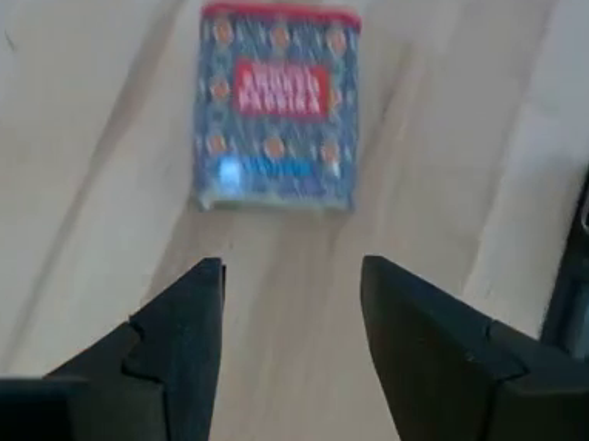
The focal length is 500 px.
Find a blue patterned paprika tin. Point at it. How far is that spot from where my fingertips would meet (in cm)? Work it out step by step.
Where the fingertips would meet: pixel (289, 274), depth ≈ 11.0 cm
Blue patterned paprika tin: pixel (278, 53), depth ≈ 19.5 cm
Ahead = object depth − fingertip depth = 19.5 − 11.0 = 8.5 cm
Right of the fingertips ≈ 0.4 cm
Down from the fingertips ≈ -7.1 cm
Distance = √(ahead² + right² + down²) = √(8.5² + 0.4² + (-7.1)²) = 11.1 cm
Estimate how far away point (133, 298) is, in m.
0.223
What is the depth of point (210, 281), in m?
0.091
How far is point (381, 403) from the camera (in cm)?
23.1
